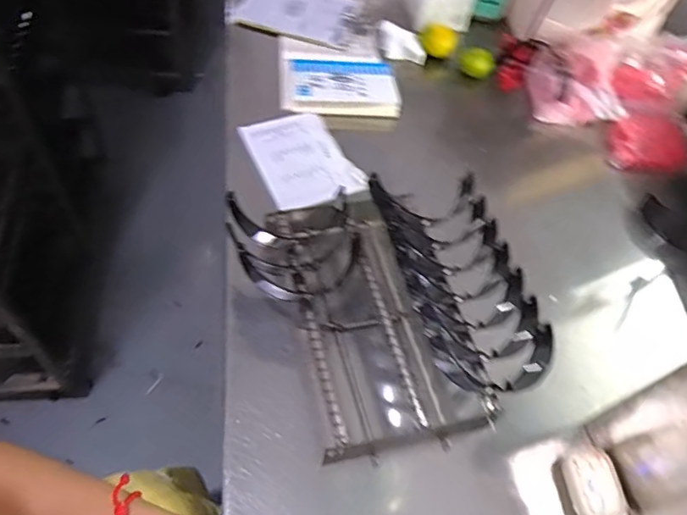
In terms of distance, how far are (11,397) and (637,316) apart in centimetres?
140.4

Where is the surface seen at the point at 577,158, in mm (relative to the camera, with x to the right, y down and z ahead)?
(454, -192, 1111)

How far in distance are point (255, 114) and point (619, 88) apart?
64.0 cm

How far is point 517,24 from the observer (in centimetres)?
107.0

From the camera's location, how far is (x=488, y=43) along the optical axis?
1.110 m

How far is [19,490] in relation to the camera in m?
0.319

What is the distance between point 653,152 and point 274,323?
72.1cm

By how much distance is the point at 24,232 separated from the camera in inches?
46.89

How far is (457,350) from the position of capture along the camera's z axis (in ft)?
2.088

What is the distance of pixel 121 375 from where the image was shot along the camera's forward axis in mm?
1422

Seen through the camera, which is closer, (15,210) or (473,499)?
(473,499)

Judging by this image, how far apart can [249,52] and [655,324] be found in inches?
30.46

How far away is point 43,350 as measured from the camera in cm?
121.5

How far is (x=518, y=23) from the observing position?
106.4 cm

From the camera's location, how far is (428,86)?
40.70 inches

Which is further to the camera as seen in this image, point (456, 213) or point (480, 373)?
point (456, 213)

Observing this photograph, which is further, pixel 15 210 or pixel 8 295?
pixel 15 210

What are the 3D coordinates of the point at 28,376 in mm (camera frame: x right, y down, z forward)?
(-755, 285, 1289)

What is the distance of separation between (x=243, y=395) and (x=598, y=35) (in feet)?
2.895

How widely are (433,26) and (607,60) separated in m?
0.318

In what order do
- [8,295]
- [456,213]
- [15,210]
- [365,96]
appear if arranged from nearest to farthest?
[456,213]
[365,96]
[8,295]
[15,210]

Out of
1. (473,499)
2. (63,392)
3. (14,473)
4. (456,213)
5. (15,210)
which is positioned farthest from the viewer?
(63,392)

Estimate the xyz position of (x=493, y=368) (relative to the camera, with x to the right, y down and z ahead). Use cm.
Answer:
(16.5, 12.2, 62.5)
